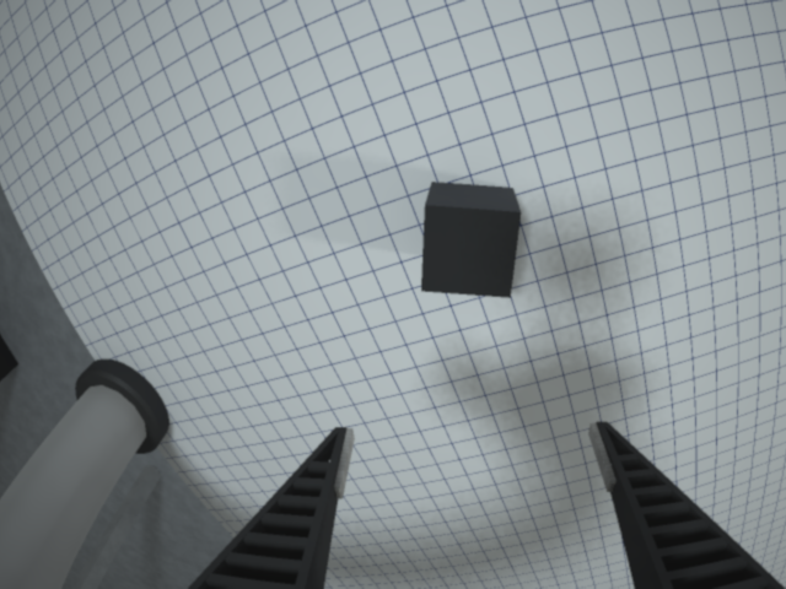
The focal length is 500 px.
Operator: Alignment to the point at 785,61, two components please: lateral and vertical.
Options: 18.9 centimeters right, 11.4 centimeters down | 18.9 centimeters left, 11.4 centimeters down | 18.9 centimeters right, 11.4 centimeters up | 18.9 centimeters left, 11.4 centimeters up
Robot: 18.9 centimeters right, 11.4 centimeters up
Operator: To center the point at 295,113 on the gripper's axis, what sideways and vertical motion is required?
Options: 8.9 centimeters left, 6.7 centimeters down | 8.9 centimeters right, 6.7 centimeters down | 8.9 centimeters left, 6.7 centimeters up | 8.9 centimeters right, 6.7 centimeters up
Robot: 8.9 centimeters left, 6.7 centimeters up
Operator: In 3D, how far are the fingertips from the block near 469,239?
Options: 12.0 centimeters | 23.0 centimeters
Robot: 12.0 centimeters
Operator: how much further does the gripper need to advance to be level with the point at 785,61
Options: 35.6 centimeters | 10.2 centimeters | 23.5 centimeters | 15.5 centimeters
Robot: 15.5 centimeters
